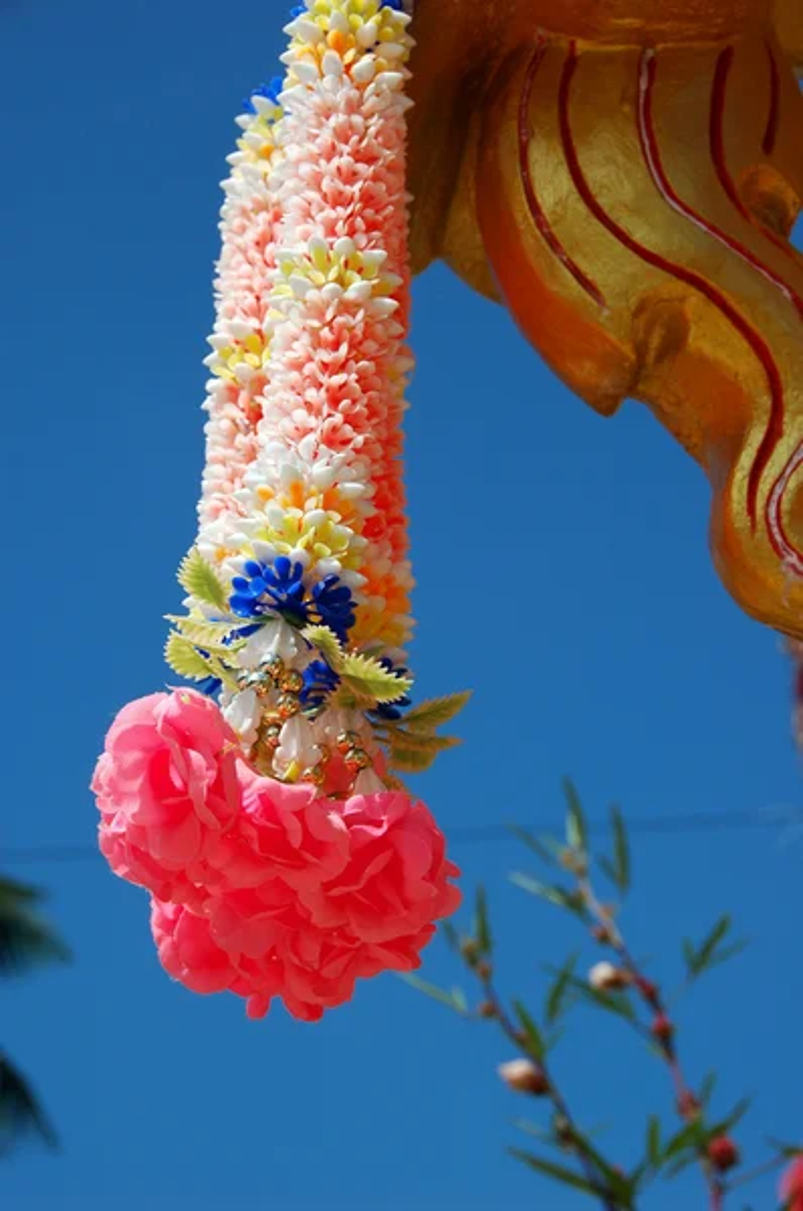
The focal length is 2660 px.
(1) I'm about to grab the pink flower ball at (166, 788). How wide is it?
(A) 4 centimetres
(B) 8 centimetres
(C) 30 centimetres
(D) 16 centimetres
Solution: A
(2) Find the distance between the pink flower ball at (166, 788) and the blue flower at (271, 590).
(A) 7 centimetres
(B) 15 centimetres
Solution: A
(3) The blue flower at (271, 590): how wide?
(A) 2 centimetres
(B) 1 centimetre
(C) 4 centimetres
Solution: A
